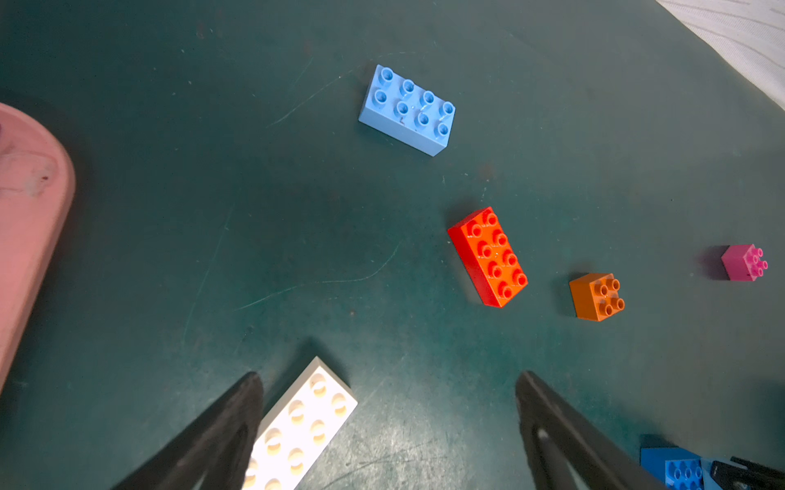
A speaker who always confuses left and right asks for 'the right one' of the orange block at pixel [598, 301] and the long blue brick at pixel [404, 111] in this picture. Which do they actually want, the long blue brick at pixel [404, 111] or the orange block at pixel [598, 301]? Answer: The long blue brick.
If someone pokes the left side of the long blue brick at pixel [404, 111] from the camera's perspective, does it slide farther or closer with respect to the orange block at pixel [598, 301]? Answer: Closer.
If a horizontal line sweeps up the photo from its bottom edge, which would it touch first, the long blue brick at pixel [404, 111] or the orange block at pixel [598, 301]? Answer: The orange block.
